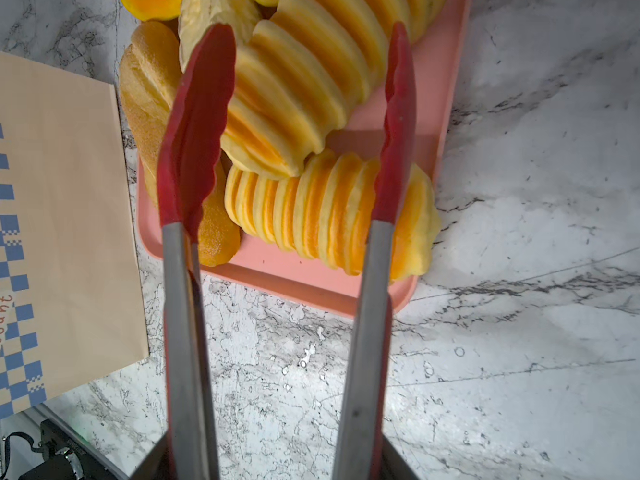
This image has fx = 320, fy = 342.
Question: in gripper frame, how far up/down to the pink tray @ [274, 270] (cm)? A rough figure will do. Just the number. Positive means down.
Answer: 4

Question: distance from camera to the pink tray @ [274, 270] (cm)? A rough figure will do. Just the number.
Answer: 26

